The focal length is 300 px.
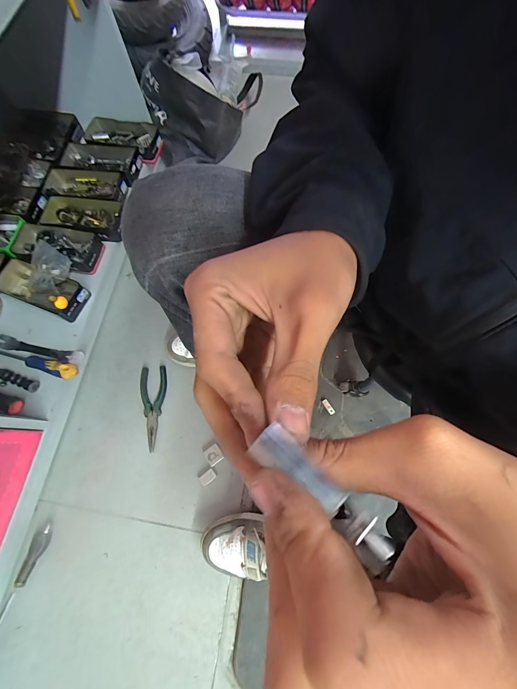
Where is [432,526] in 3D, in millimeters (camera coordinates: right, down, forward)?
(53, 55, 89)

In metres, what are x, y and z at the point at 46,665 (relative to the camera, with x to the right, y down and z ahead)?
(-0.406, 0.615, 0.567)

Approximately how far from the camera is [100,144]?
32.39 inches

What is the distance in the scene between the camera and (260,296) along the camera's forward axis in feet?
0.458

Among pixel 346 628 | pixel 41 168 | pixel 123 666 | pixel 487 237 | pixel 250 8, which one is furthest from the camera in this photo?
pixel 250 8

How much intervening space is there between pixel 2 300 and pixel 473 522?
94.5 centimetres

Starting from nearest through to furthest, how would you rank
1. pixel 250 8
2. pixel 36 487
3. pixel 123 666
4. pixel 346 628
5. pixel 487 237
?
1. pixel 346 628
2. pixel 487 237
3. pixel 123 666
4. pixel 36 487
5. pixel 250 8

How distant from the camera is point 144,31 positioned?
37.27 inches

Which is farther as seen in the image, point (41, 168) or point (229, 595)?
point (41, 168)

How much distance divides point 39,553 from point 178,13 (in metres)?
1.657

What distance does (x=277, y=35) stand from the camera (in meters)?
1.299

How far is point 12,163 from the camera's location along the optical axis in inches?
31.54

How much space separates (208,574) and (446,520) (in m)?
0.676

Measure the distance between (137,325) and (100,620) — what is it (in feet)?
2.031

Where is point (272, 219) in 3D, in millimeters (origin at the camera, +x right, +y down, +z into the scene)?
(9, -80, 190)

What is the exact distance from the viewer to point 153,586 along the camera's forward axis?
1.964 feet

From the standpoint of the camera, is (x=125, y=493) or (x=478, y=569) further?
(x=125, y=493)

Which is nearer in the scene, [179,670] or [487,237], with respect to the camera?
[487,237]

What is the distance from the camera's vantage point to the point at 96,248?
74.7 centimetres

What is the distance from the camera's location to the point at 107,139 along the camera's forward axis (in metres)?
0.879

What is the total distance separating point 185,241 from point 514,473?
0.686ft

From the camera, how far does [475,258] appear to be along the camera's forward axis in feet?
0.680

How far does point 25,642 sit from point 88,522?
0.761ft
